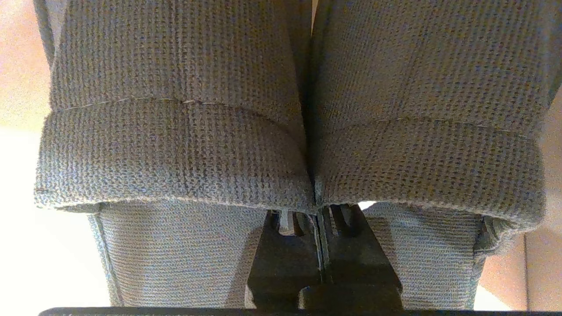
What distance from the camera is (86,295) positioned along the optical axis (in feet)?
0.785

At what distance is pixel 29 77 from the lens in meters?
0.191
